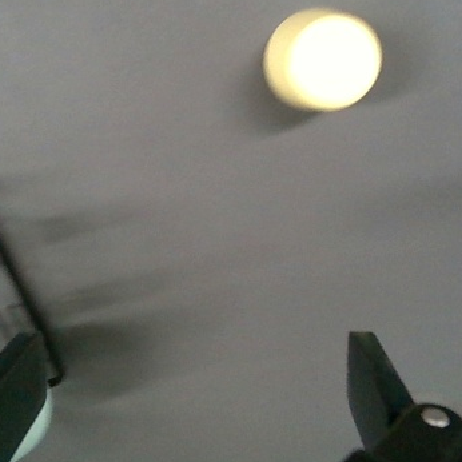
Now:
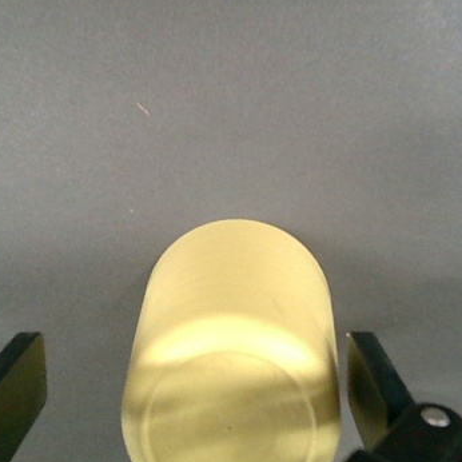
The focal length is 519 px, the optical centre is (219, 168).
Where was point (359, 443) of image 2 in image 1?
on the gripper
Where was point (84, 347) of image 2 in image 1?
[231, 83]
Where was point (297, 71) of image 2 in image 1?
out of view
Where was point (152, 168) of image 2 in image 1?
out of view
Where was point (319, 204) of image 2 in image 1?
out of view
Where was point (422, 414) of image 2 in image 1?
on the gripper
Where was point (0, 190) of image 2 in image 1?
out of view
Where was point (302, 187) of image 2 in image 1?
out of view
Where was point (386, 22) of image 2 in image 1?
out of view
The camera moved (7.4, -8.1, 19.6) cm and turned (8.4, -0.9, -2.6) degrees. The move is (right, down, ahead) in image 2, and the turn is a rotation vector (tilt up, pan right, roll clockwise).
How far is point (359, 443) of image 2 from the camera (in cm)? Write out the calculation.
In image 1: it moves with the camera, so can't triangulate
Depth by eye ≈ 21.6 cm
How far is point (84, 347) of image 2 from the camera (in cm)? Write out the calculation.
In image 1: (231, 83)
Lens distortion: small
Corrected for the turn = (231, 83) rotated by (-8.4, 0.9, 2.6) degrees = (241, 161)
Parallax in y = 161 - 347 = -186 px
Pixels from centre = 161 - 168 = -7 px
Depth = (focal length × move down - pixels from centre × move ahead) / parallax = (519 × (-8.1) - (-7) × 19.6) / (-186) = (-4203.9 - (-137.2)) / (-186) = -4066.7 / (-186) = 21.9 cm
